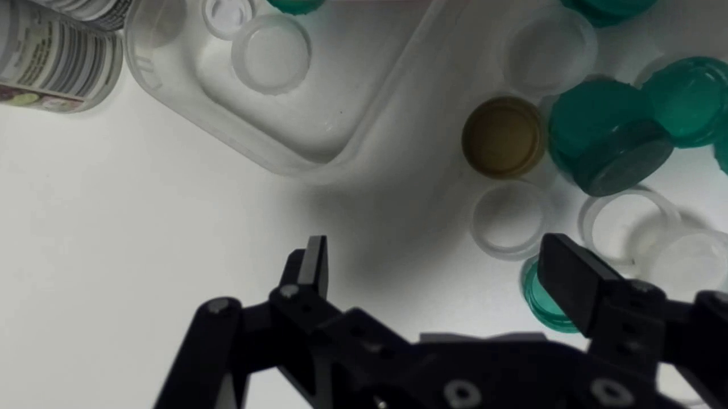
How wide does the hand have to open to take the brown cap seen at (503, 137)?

about 1.5in

